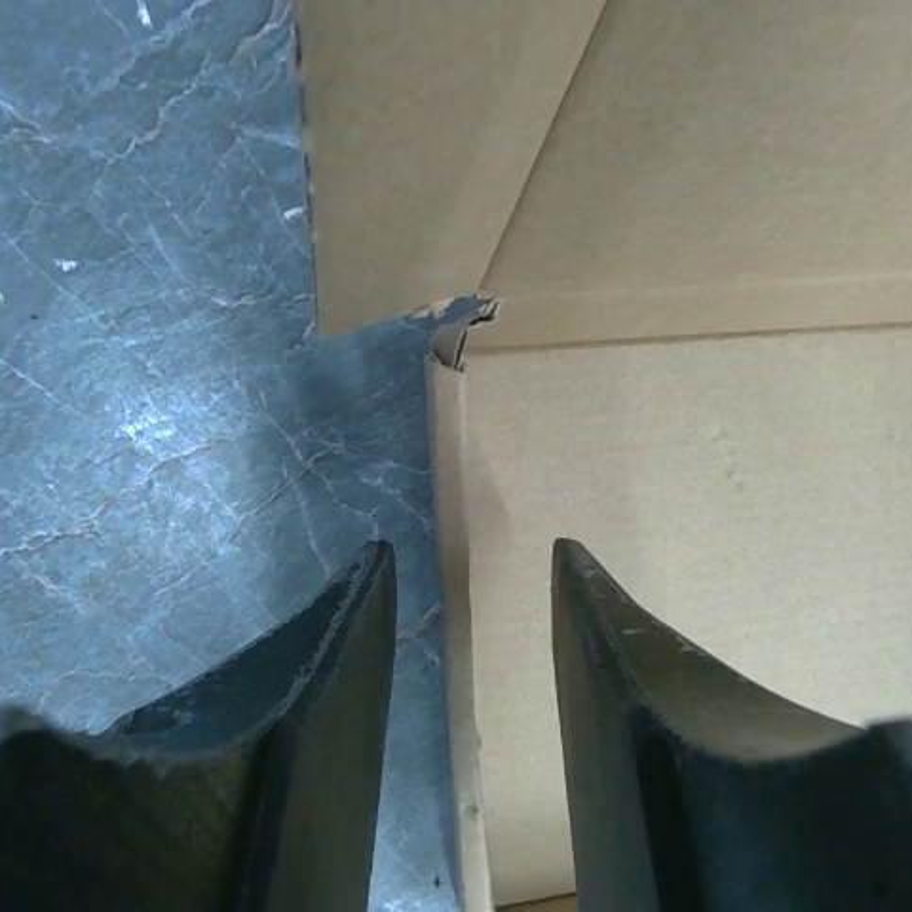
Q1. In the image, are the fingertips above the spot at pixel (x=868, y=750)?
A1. Yes.

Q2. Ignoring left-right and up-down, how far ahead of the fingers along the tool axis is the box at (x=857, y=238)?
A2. Something like 2.5 centimetres.

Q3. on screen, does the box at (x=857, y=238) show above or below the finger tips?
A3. The box at (x=857, y=238) appears above the finger tips in the camera image.

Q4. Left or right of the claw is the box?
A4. Right.

